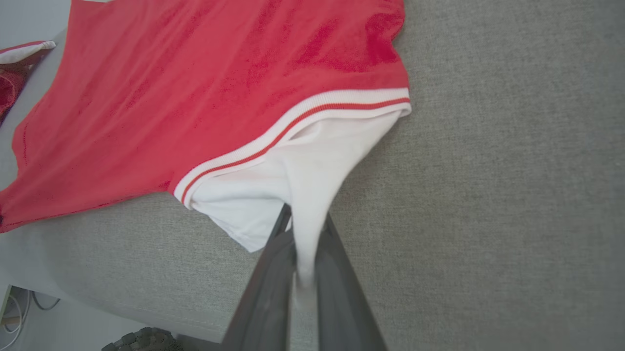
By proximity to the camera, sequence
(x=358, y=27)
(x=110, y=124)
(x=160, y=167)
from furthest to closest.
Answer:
1. (x=110, y=124)
2. (x=160, y=167)
3. (x=358, y=27)

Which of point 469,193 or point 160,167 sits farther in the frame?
point 160,167

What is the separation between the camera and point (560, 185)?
4.00 inches

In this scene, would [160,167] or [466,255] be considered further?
[160,167]

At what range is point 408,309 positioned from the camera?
11.7 centimetres

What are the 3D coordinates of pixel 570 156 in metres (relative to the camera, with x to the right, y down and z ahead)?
(0.116, -0.008, 0.102)

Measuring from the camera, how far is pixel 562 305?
0.096m

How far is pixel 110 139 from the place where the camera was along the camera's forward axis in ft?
0.682

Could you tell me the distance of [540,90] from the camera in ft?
0.359

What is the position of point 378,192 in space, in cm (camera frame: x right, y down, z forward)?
(3.6, 1.0, 12.6)

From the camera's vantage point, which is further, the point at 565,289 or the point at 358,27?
the point at 358,27

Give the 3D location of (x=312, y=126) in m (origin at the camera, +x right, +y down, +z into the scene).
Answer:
(0.001, -0.026, 0.129)

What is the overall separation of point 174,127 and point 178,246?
0.089 meters

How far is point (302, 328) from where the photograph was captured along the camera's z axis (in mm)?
137

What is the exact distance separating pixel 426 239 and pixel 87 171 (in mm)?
281

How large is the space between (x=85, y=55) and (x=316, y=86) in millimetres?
329

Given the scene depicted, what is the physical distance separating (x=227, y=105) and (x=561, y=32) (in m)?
0.194

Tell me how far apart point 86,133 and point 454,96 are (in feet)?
1.004

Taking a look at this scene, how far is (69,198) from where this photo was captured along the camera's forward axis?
8.55 inches

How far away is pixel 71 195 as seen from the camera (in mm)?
217

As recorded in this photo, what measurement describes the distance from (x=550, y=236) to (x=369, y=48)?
4.98 inches

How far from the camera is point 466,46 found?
0.410ft

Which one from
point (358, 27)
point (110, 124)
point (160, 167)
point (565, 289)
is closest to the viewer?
point (565, 289)
